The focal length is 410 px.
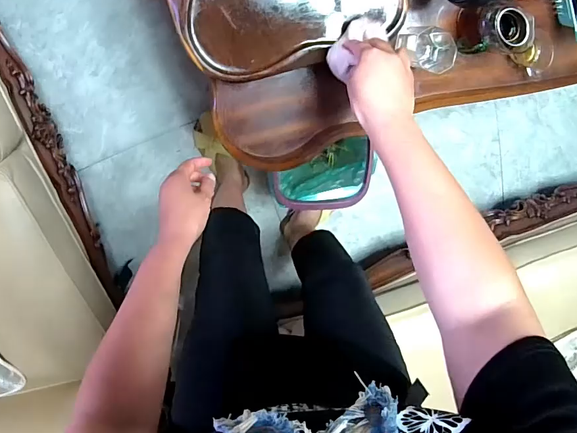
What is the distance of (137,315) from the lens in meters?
0.382

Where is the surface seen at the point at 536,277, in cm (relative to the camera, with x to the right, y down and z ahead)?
(66.1, 14.8, 91.5)

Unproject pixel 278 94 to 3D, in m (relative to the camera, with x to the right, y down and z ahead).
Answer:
(-0.013, -0.184, 0.593)

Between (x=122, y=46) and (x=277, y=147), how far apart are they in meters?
0.637

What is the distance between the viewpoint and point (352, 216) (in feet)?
4.289

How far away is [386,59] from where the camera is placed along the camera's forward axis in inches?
16.61

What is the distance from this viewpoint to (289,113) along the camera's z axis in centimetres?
60.2

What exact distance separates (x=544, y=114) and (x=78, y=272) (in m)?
1.493

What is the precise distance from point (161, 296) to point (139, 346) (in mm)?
60

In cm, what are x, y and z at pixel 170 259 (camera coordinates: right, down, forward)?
(-12.9, 4.6, 42.9)

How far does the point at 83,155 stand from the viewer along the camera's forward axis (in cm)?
108.0

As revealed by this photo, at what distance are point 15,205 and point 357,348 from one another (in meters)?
0.689

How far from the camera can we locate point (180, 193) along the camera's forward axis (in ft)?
1.589

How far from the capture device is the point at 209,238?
0.851 m

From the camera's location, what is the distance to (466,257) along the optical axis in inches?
13.22

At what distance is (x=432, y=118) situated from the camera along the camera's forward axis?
3.869ft
